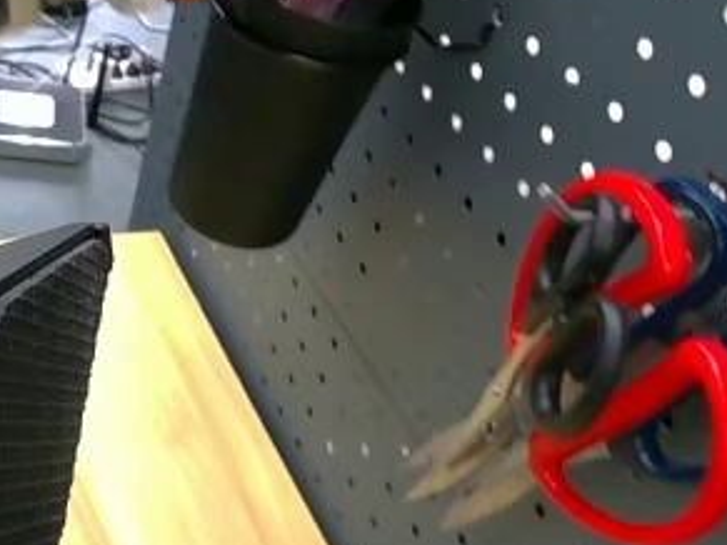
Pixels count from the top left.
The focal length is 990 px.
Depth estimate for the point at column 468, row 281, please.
About 0.376 meters.
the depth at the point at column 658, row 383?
About 0.242 meters.
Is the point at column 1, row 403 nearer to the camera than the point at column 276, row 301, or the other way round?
The point at column 1, row 403.
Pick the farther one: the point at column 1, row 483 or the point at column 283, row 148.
The point at column 283, row 148.
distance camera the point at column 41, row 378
About 0.084 meters.
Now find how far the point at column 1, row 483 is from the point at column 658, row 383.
About 0.193 meters.
